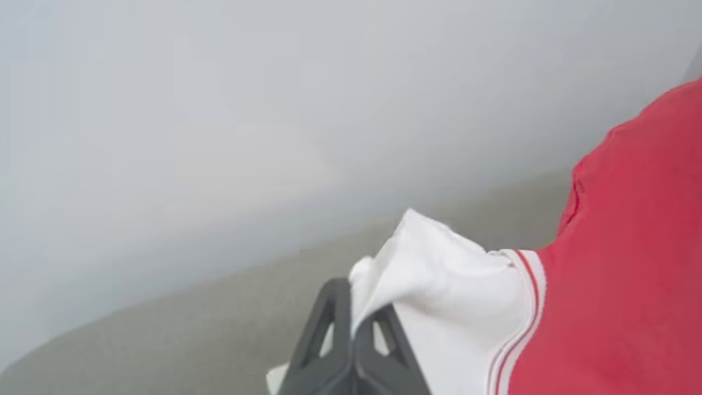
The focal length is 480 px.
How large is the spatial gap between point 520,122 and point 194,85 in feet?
1.484

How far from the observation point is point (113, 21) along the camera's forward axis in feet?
1.443

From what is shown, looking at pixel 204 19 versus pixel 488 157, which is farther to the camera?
pixel 488 157

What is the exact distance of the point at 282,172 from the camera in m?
0.623

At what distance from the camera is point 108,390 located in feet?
1.332

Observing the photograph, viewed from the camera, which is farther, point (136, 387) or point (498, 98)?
point (498, 98)

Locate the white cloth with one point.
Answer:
[451,304]

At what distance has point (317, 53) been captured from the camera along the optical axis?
53.2 cm

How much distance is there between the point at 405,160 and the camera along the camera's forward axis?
0.682 m

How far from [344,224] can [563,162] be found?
1.277ft

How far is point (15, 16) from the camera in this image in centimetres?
41.1

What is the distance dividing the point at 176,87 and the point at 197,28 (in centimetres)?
6.7

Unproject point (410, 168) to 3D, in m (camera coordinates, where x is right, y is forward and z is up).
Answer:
(0.085, 0.693, 0.041)

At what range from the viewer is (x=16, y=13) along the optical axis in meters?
0.410

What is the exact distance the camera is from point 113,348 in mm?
438

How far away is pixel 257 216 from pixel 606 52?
52.8cm

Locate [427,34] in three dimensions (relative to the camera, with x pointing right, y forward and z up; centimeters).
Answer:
(8.7, 55.8, 18.2)
